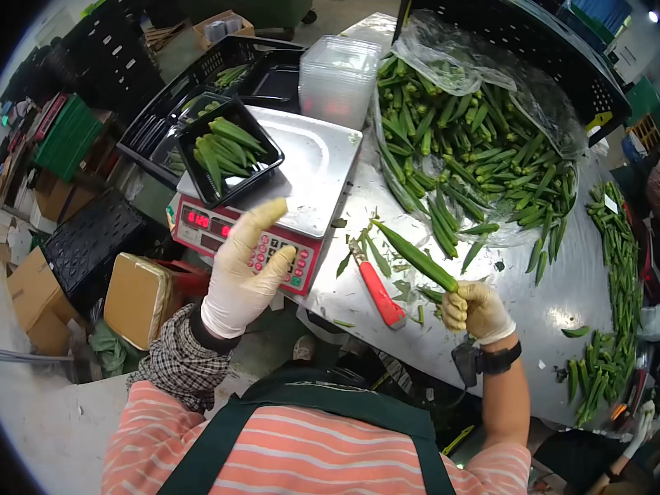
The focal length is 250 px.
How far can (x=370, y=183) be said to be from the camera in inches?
20.55

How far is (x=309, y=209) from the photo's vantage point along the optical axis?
392 millimetres

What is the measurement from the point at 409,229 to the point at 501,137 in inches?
13.56

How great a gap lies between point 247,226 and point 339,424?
8.52 inches

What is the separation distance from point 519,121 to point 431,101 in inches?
10.63

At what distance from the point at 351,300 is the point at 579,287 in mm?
711

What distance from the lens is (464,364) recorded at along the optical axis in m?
0.300

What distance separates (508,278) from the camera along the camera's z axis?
474 mm

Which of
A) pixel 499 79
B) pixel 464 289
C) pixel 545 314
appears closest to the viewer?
pixel 464 289

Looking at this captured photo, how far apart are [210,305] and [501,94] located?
709 millimetres

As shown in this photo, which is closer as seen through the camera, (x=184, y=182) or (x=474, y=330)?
(x=474, y=330)

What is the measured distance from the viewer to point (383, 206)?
1.669ft

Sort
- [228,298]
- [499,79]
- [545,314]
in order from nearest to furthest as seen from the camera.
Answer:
[228,298] < [499,79] < [545,314]

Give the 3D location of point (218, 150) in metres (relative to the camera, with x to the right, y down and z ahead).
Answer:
(-0.201, -0.172, 0.397)

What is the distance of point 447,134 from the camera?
0.475 metres

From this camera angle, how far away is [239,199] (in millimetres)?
392

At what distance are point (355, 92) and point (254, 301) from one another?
17.05 inches

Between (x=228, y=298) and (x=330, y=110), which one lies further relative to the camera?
(x=330, y=110)

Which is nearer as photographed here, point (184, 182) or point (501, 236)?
point (184, 182)

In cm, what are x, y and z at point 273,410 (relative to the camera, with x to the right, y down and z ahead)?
(-5.6, 15.5, 20.2)

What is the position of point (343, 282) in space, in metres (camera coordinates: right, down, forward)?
(0.025, 0.066, 0.467)

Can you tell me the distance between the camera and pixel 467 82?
1.223 ft

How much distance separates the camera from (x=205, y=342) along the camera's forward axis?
0.835ft
